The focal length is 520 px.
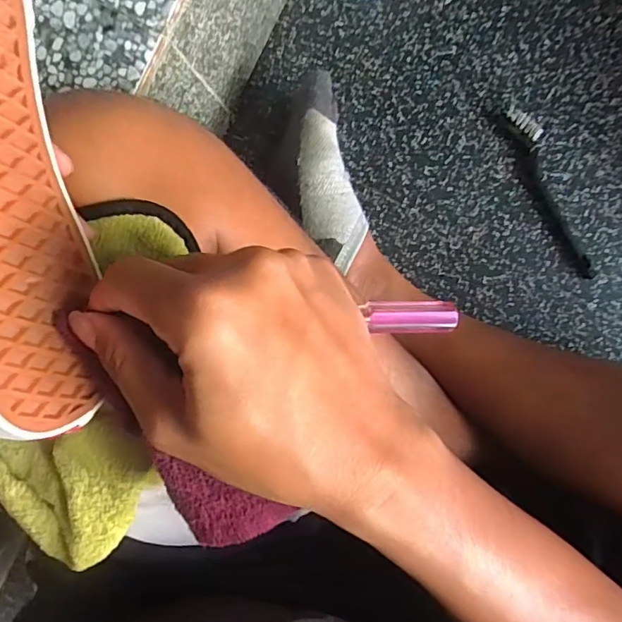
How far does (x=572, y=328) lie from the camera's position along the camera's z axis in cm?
50.3

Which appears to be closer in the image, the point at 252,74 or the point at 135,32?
the point at 135,32

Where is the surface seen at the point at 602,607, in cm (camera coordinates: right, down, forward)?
(13.5, 13.7, 24.0)

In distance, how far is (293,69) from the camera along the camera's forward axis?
0.499 metres

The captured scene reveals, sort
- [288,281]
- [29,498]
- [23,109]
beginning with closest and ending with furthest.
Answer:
1. [288,281]
2. [23,109]
3. [29,498]

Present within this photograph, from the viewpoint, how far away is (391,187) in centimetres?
50.4

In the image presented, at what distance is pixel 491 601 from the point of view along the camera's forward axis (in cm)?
21.1

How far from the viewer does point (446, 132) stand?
0.494m

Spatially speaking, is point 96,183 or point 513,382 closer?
point 96,183

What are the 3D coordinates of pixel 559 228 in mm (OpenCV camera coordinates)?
(236, -79, 493)

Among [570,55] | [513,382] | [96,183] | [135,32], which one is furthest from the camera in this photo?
[570,55]

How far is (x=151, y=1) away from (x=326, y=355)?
27.9 centimetres

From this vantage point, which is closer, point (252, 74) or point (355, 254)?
point (355, 254)

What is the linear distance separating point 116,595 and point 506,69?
0.550 meters

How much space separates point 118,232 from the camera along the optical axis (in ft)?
0.832

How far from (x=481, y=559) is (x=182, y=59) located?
0.361m

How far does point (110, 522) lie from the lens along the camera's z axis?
0.287m

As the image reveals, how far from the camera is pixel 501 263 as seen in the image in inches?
19.77

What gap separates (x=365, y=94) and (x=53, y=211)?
359 millimetres

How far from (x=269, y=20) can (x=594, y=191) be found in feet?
1.125

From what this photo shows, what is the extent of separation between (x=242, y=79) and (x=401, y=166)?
17.1 centimetres

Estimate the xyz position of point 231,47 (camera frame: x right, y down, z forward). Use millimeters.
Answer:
(-67, -221, 435)

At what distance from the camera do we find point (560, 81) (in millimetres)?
483
